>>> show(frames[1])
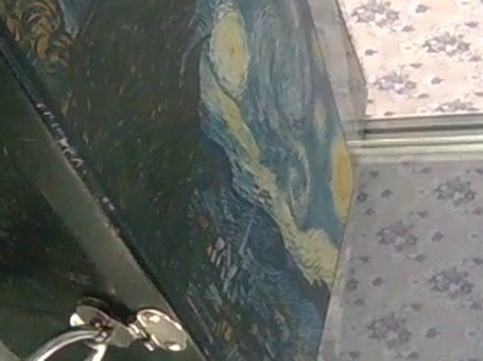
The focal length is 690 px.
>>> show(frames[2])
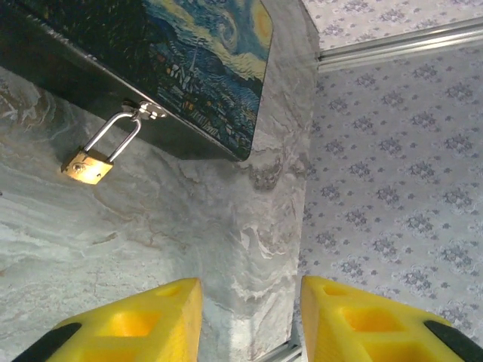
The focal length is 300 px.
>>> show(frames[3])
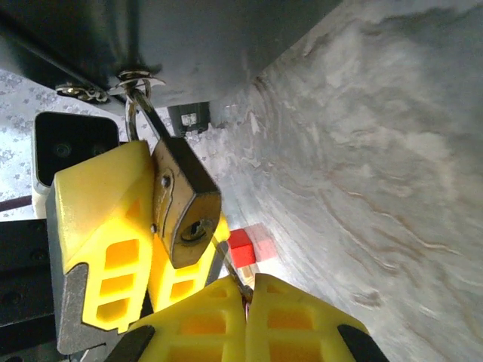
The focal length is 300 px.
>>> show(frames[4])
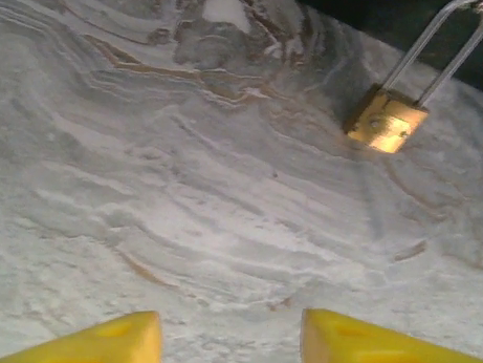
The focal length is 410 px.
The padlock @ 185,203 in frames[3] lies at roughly 2.9 in from the camera.
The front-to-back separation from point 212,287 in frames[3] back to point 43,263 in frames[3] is 1.6 in.
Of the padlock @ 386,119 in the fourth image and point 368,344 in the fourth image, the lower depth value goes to point 368,344 in the fourth image.
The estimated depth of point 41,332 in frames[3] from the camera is 4.5 in.
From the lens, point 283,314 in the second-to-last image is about 2.8 in away.
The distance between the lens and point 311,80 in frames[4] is 7.5 in.
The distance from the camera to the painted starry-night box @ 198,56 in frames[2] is 9.4 in.
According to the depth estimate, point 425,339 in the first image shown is 28.9 in from the camera.
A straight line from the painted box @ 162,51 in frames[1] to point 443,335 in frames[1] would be 24.3 in long.
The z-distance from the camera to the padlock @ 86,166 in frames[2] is 9.1 in.
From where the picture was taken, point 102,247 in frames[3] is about 3.3 in away.
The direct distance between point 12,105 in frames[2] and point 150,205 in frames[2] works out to 5.7 in.
